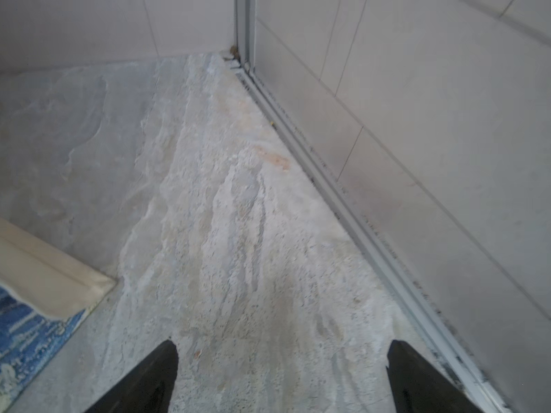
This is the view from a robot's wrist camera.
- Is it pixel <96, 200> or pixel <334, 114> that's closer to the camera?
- pixel <96, 200>
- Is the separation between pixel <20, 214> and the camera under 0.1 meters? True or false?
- false
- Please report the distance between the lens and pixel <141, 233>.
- ~0.227 meters
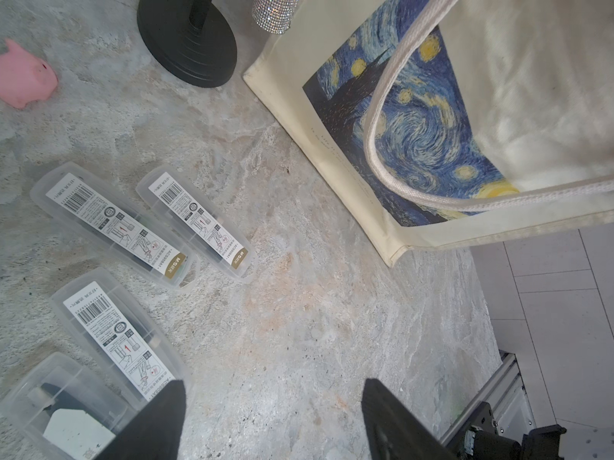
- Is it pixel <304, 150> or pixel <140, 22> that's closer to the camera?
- pixel <140, 22>
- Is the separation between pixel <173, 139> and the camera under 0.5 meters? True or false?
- true
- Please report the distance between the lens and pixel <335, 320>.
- ~0.345 meters
